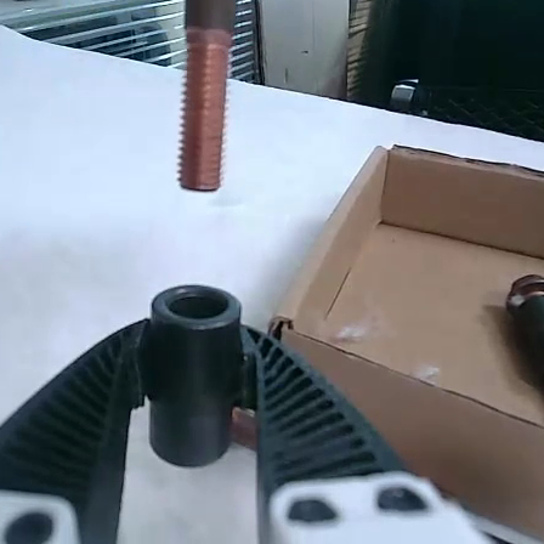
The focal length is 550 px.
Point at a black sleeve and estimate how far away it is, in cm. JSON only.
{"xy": [192, 380], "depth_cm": 11.4}
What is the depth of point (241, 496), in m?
0.156
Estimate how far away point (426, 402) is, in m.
0.138
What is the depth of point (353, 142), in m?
0.377
